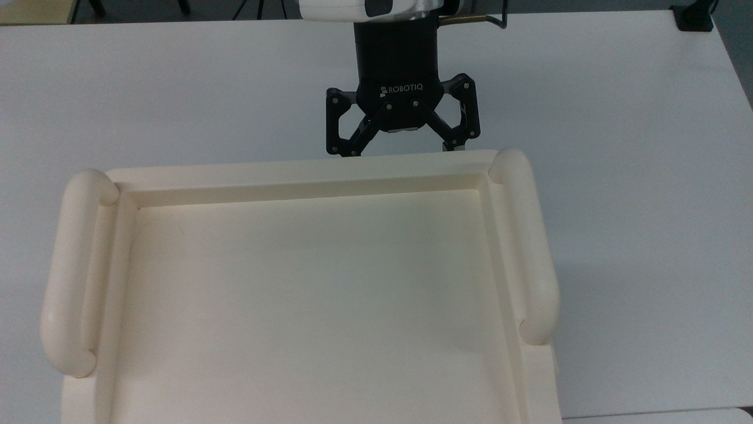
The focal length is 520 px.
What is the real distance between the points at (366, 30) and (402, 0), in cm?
4.5
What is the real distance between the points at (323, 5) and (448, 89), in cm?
15.2
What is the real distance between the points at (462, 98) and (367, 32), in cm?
11.1
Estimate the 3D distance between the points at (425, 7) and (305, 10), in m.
0.10
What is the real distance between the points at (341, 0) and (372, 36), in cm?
6.2
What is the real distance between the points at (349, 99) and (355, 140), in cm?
3.9
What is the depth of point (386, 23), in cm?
48.5
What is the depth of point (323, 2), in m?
0.40
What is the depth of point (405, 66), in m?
0.45
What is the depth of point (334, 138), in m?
0.50
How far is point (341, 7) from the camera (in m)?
0.39
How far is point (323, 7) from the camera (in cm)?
40.4
